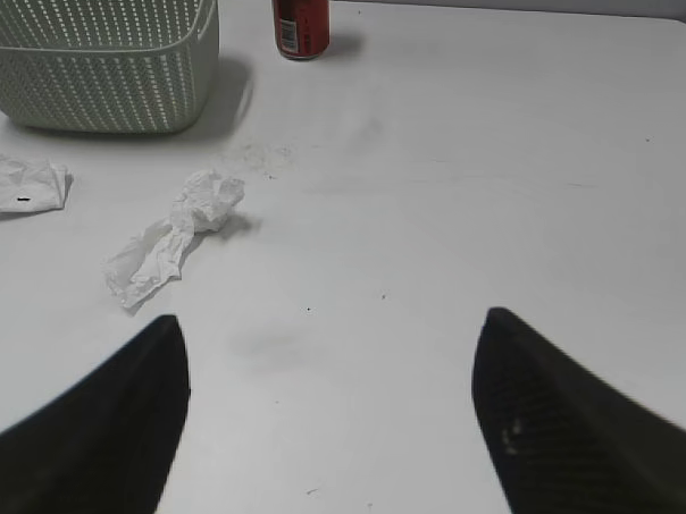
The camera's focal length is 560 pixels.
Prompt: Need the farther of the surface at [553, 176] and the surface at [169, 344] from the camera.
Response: the surface at [553, 176]

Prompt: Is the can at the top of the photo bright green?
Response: No, it's red.

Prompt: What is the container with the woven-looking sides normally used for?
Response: Holding or storing things

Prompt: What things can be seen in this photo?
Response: A grey basket, part of a red can, two crumpled white tissues and two dark gripper fingers are seen on or over a white table.

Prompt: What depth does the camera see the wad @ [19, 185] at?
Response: about 43.7 cm

